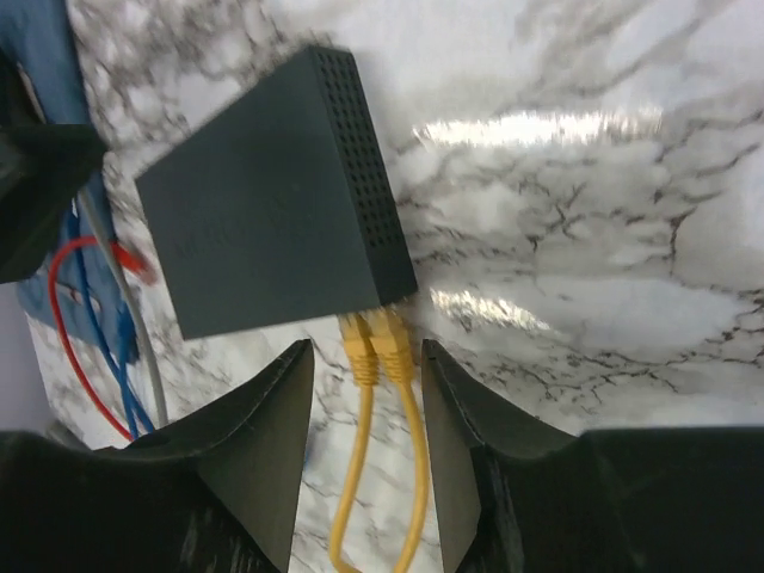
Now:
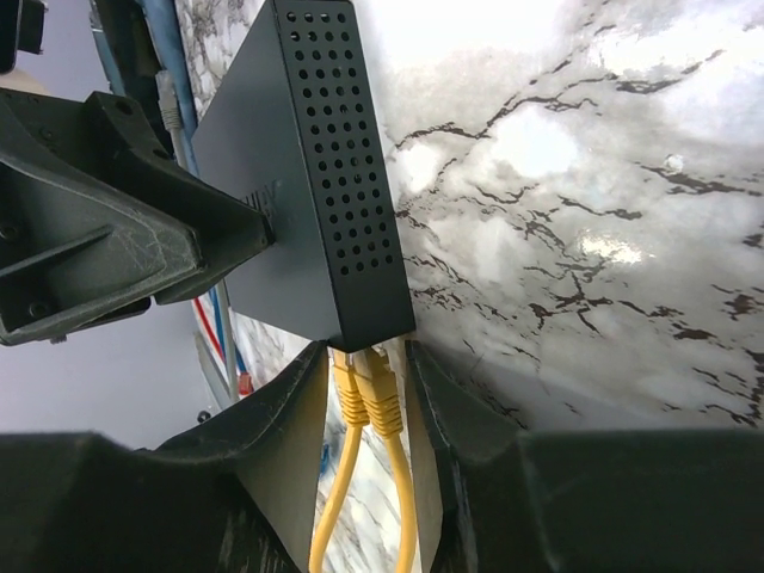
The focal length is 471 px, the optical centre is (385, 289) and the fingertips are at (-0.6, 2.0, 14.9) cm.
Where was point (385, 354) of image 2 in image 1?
[399, 316]
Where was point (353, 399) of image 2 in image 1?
[368, 362]
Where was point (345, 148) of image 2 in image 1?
[362, 154]
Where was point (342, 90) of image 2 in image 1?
[354, 112]
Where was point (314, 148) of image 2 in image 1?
[345, 153]
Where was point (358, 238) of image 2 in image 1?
[377, 220]
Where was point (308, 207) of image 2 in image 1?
[341, 198]
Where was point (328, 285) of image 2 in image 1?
[362, 254]
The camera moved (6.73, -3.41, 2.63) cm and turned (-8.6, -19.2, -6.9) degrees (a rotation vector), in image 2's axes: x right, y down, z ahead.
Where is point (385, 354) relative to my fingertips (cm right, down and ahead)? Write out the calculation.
Match in image 1: (399, 316)
Lens distortion: small
Corrected for the turn = (399, 316) rotated by (8.6, 19.2, 6.9) degrees = (566, 256)
Disparity in x = 566 − 385 = 181 px
Pixels from centre = 566 − 385 = 181 px
Depth = (focal length × move right − pixels from centre × move ahead) / disparity = (471 × 6.73 − 181 × 2.63) / 181 = (3169.83 − 476.03) / 181 = 2693.8 / 181 = 14.9 cm
Right of the camera = (x − centre x) × depth / focal length = (385 − 385) × 14.9 / 471 = 0.0 cm
Down from the camera = (y − centre y) × depth / focal length = (354 − 289) × 14.9 / 471 = 2.1 cm
From the fingertips = (right, down, depth) − fingertips = (0.0, 2.1, 14.9) − (-0.6, 2.0, 14.9) = (0.6, 0.1, 0.0) cm
Is that point where the fingertips would close? yes
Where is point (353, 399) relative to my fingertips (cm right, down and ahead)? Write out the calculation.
Match in image 1: (368, 362)
Lens distortion: small
Corrected for the turn = (368, 362) rotated by (8.6, 19.2, 6.9) degrees = (525, 299)
Disparity in x = 525 − 353 = 172 px
Pixels from centre = 525 − 385 = 140 px
Depth = (focal length × move right − pixels from centre × move ahead) / disparity = (471 × 6.73 − 140 × 2.63) / 172 = (3169.83 − 368.2) / 172 = 2801.63 / 172 = 16.3 cm
Right of the camera = (x − centre x) × depth / focal length = (353 − 385) × 16.3 / 471 = -1.1 cm
Down from the camera = (y − centre y) × depth / focal length = (399 − 289) × 16.3 / 471 = 3.8 cm
From the fingertips = (right, down, depth) − fingertips = (-1.1, 3.8, 16.3) − (-0.6, 2.0, 14.9) = (-0.5, 1.8, 1.4) cm
Is that point where the fingertips would close? no
